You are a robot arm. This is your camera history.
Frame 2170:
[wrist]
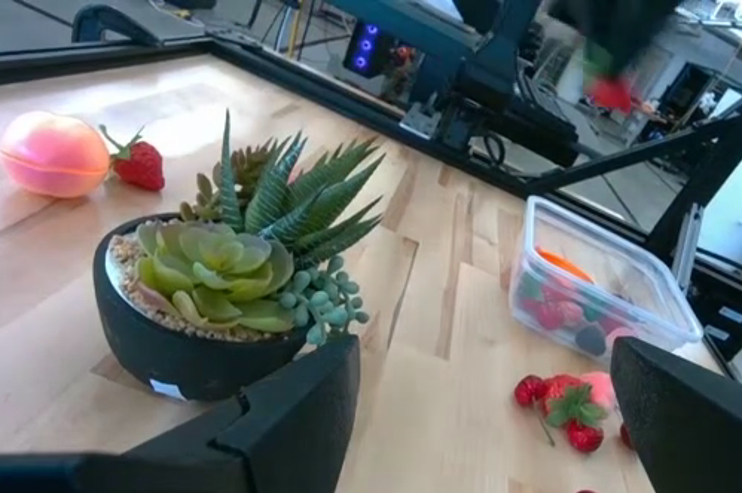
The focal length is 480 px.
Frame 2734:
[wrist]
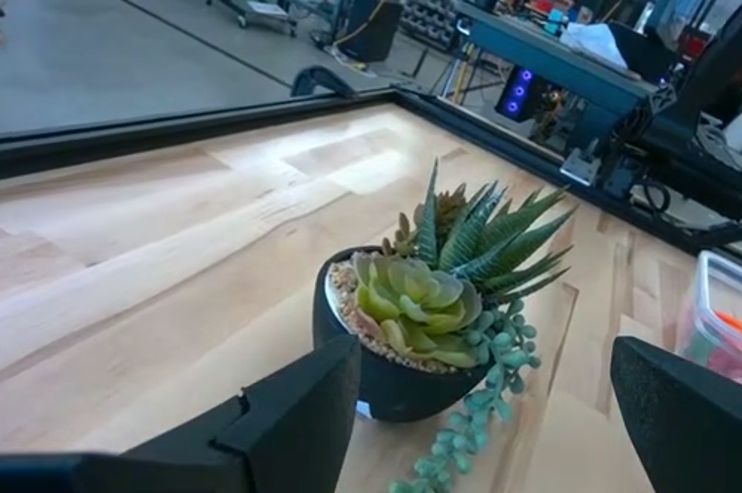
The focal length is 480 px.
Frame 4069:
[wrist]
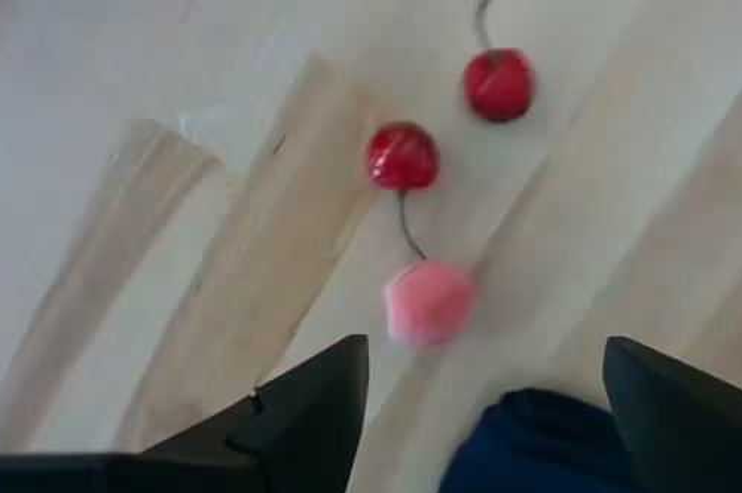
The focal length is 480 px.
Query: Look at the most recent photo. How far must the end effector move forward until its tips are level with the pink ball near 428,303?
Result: around 8.3 cm
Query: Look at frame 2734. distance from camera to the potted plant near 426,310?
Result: around 21.6 cm
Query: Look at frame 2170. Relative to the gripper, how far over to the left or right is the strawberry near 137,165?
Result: 22.3 cm left
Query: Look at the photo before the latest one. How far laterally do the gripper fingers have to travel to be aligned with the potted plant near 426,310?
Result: 1.9 cm left
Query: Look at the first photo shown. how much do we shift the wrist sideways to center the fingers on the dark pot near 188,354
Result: 10.8 cm left
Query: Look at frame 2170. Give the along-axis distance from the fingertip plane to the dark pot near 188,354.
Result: around 6.3 cm
